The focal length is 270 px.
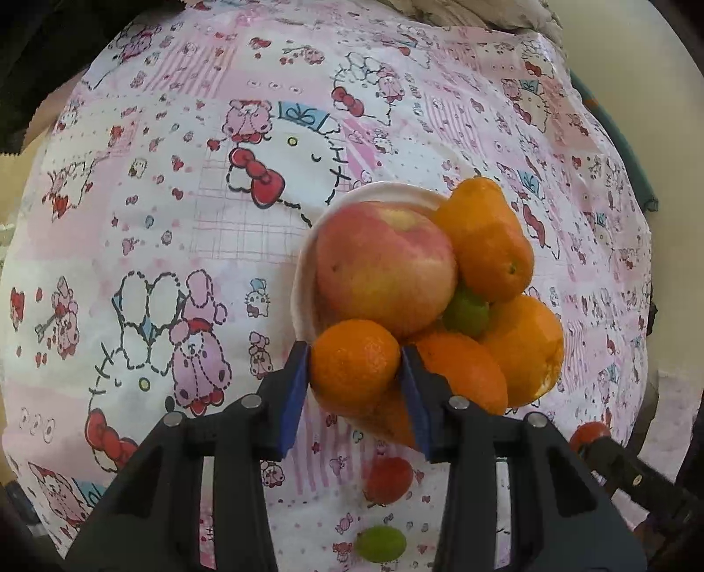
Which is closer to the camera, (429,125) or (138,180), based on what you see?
(138,180)

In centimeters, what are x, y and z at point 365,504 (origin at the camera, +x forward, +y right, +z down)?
(14.6, 0.8, 16.0)

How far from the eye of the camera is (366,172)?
0.223 m

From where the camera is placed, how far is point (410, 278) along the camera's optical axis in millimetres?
121

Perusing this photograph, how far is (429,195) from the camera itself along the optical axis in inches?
8.56

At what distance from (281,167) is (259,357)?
14.0 centimetres

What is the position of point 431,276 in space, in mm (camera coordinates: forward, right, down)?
(125, 37, -3)

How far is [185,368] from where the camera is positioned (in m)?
0.128

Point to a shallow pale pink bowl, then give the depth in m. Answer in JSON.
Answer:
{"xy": [307, 268], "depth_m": 0.156}

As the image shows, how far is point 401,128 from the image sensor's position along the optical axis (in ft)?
0.880

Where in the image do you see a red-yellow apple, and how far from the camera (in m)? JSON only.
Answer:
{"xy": [385, 263], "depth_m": 0.121}

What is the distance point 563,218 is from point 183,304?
0.521 m

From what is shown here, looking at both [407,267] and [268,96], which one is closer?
[407,267]

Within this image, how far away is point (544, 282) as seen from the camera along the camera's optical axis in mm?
277

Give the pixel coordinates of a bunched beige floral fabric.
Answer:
[475, 17]

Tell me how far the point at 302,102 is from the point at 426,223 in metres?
0.189

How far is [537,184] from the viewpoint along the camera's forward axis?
1.124 ft

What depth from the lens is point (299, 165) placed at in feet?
0.656

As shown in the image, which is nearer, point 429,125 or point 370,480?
point 370,480

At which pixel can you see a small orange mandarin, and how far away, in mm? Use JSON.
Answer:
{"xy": [354, 365], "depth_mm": 102}

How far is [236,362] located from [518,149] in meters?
0.487
